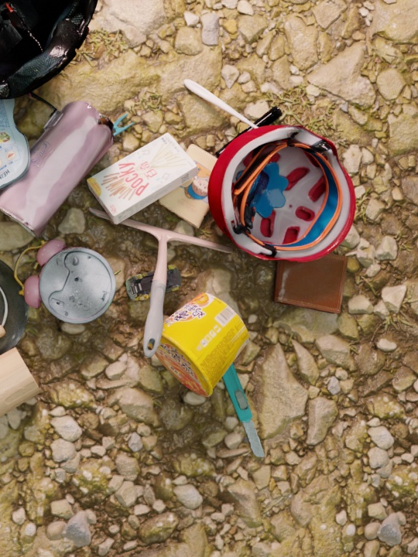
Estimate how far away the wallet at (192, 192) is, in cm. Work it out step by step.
Edges: (211, 154), (177, 216)
Real size ~ 11.4 cm
Apparent size = sqrt((211 - 177)**2 + (216 - 154)**2) = 71 px
Focal length ~ 710 px
Depth = focal length * real size / apparent size = 710 * 11.4 / 71 = 114.0 cm
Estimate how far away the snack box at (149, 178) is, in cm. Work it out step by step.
Edges: (99, 203), (186, 153)
Real size ~ 15.9 cm
Apparent size = sqrt((186 - 99)**2 + (203 - 153)**2) = 100 px
Depth = focal length * real size / apparent size = 710 * 15.9 / 100 = 112.9 cm
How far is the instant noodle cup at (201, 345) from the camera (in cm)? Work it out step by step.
Edges: (225, 302), (175, 376)
Real size ~ 13.9 cm
Apparent size = sqrt((225 - 175)**2 + (376 - 302)**2) = 89 px
Depth = focal length * real size / apparent size = 710 * 13.9 / 89 = 110.9 cm
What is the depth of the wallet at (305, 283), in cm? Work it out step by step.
Edges: (274, 283), (344, 283)
Real size ~ 11.7 cm
Apparent size = 344 - 274 = 70 px
Depth = focal length * real size / apparent size = 710 * 11.7 / 70 = 118.7 cm
